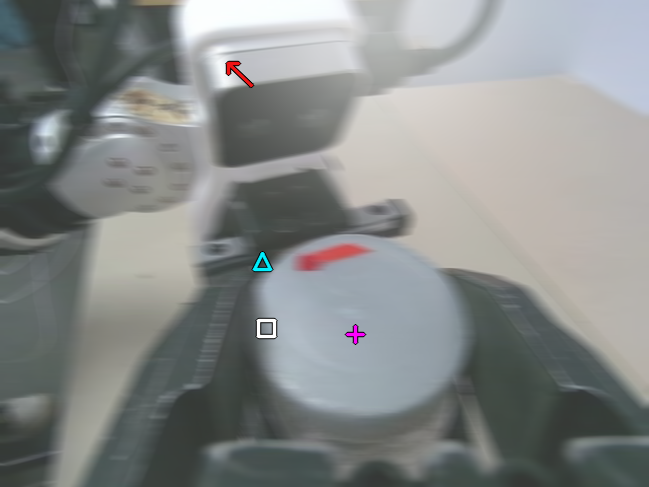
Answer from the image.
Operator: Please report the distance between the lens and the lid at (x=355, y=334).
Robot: approx. 8.2 centimeters
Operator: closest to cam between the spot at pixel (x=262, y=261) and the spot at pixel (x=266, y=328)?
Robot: the spot at pixel (x=266, y=328)
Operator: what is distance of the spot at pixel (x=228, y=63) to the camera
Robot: approx. 9.3 centimeters
